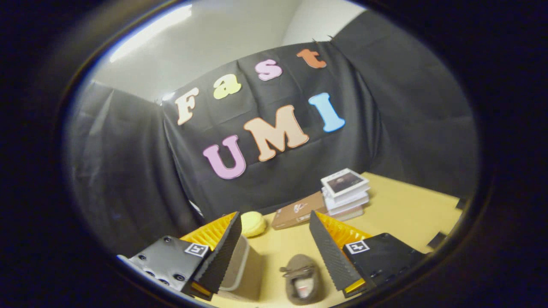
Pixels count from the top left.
Input: Please report the distance between the lens and the spot at pixel 388,192. Report lengths in m. No need to be exact. Answer in a sentence.
Output: The camera is separated from the spot at pixel 388,192 by 0.47 m.
Input: Compute the norm of the vector from the spot at pixel 307,143 to the spot at pixel 341,175. Report lengths in m. No need to be exact. Answer in a sentence.
Output: The estimated distance from the spot at pixel 341,175 to the spot at pixel 307,143 is 0.34 m.
Input: how far away is the spot at pixel 212,140 from the spot at pixel 285,89
Report lengths in m. No need to be exact. Answer in a sentence.
Output: The real-world distance between the spot at pixel 285,89 and the spot at pixel 212,140 is approximately 0.68 m.
Input: What depth would a depth sensor at the camera report for the spot at pixel 212,140 in m? No need to be exact. Answer in a sentence.
Output: Looking through the camera, the spot at pixel 212,140 is about 0.95 m away.
Input: does the spot at pixel 285,89 exceed 2 m in distance from the camera
Write 1 for yes and 0 for no.
Output: 0
